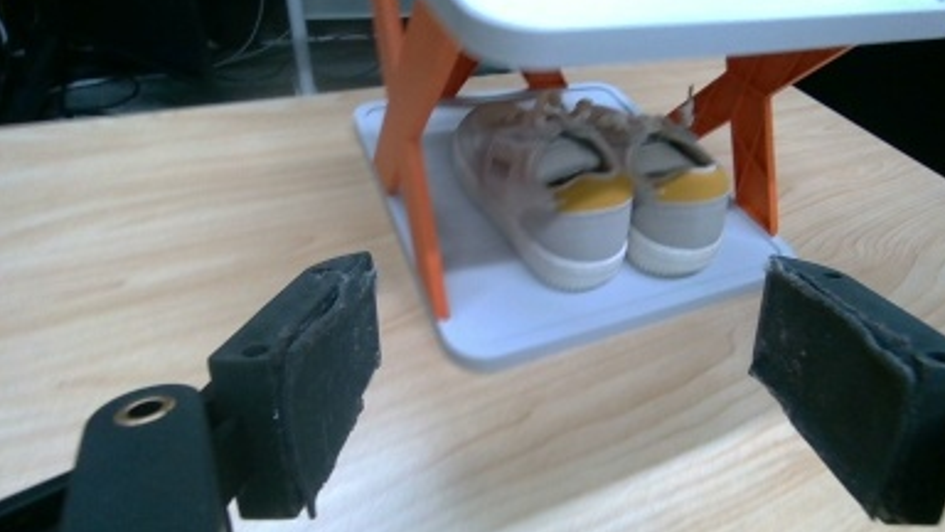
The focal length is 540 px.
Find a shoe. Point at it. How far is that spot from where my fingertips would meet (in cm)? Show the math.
Where the fingertips would meet: pixel (562, 292), depth ≈ 11.4 cm
Shoe: pixel (545, 181), depth ≈ 28.5 cm
Forward = object depth - fingertip depth = 28.5 - 11.4 = 17.1 cm
Right of the fingertips ≈ 0.5 cm
Down from the fingertips ≈ -4.8 cm
Distance = √(forward² + right² + down²) = √(17.1² + 0.5² + (-4.8)²) = 17.8 cm
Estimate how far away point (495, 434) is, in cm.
24.7
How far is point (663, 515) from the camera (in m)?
0.230
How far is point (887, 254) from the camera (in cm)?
38.3
